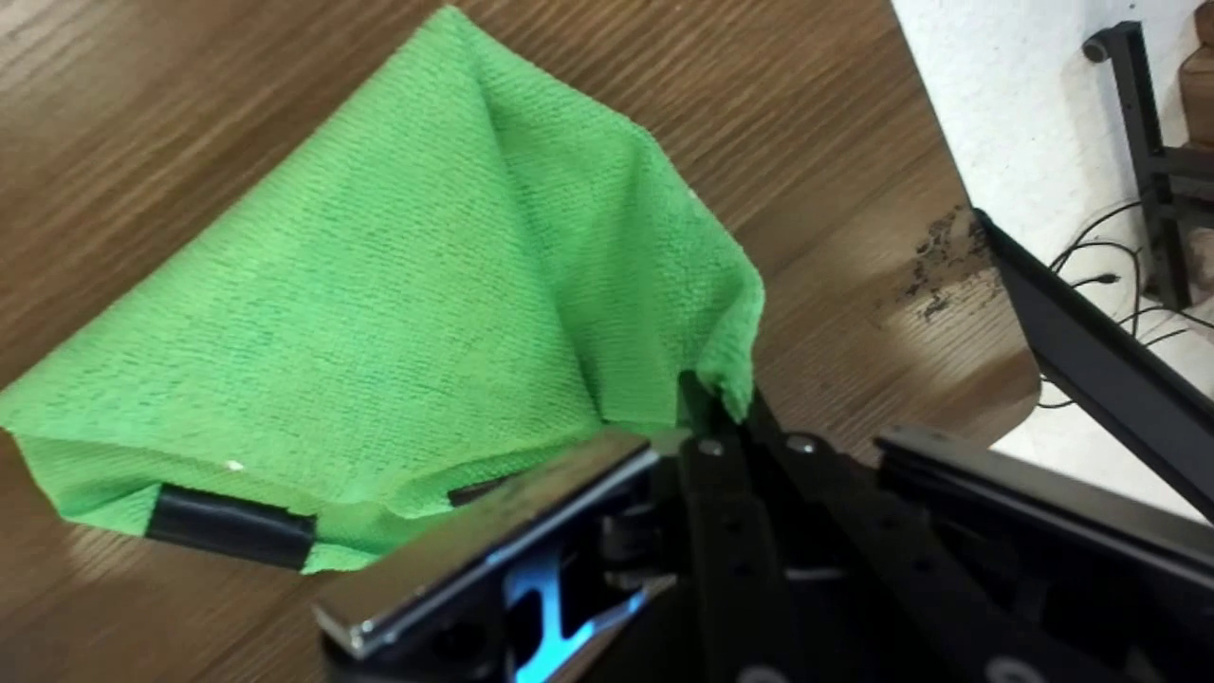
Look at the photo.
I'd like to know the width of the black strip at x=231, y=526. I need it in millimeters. My estimate is 20 millimeters.
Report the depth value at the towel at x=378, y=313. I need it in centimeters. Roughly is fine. Depth: 21 centimeters.
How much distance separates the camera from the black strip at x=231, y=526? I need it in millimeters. Its depth is about 227 millimeters.
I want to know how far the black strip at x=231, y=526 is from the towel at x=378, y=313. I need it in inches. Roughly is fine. It comes to 3 inches.
